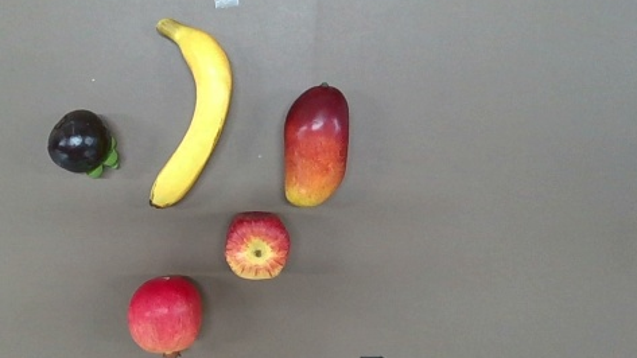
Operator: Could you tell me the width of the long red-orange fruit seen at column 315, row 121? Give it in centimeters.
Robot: 6.0 cm.
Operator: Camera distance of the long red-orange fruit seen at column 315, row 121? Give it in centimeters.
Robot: 48.7 cm.
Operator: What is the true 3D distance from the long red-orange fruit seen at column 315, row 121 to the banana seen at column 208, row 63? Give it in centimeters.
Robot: 11.8 cm.
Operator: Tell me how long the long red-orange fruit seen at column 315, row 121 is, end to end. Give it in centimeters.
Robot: 11.5 cm.
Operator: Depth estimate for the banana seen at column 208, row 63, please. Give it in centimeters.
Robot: 50.5 cm.
